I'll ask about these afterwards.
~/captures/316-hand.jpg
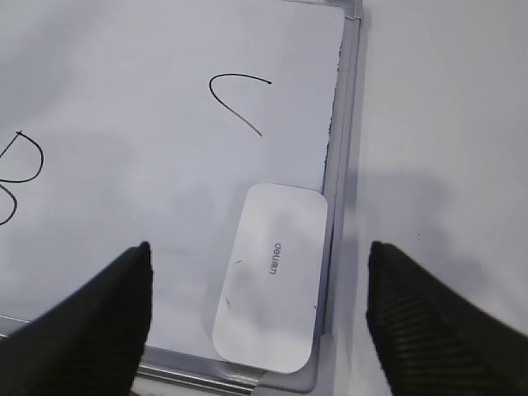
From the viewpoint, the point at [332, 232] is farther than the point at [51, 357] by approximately 0.262 m.
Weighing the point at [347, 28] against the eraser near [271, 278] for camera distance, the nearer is the eraser near [271, 278].
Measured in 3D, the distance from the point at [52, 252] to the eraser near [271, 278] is 0.170 m.
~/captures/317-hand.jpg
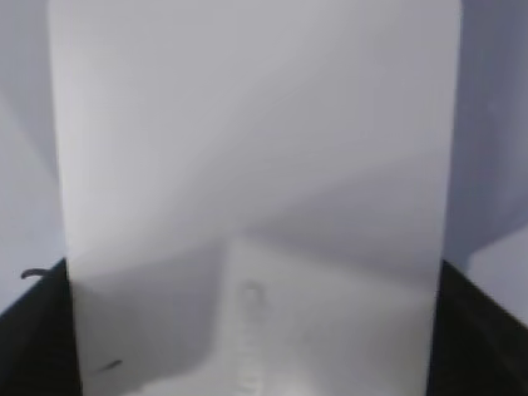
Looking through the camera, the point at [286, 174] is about 0.092 m away.
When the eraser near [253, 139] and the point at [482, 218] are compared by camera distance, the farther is the point at [482, 218].
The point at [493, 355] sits 0.083 m from the camera.
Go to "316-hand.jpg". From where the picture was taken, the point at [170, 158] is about 0.369 m away.
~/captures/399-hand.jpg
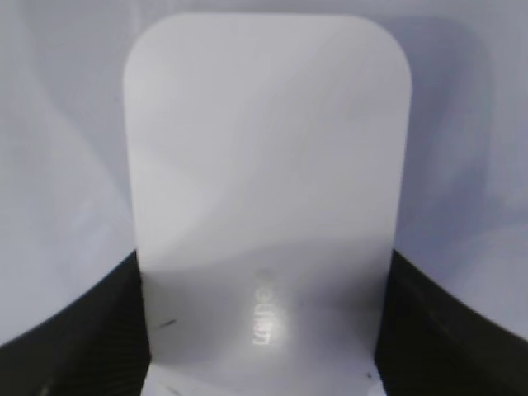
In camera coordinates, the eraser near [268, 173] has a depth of 0.090 m.
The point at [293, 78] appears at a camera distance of 0.084 m.
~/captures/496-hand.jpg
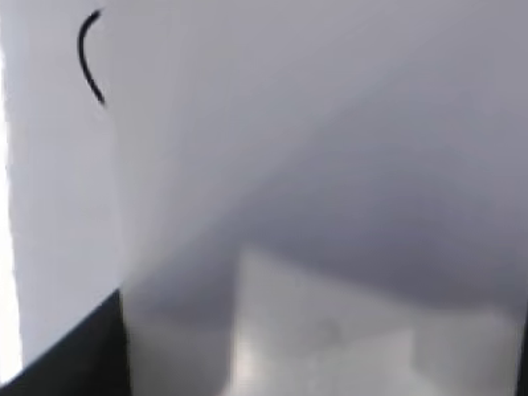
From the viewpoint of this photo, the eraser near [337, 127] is 0.088 m away.
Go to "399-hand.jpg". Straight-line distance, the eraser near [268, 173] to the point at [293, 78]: 0.021 m.
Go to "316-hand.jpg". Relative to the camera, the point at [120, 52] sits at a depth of 0.448 m.
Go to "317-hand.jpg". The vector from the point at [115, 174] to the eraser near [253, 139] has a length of 0.022 m.
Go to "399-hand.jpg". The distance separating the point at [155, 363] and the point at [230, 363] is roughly 0.020 m.
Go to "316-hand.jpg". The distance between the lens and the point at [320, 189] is 0.353 m.
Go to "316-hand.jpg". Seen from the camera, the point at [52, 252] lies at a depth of 0.320 m.
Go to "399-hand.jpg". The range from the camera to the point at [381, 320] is 0.101 m.
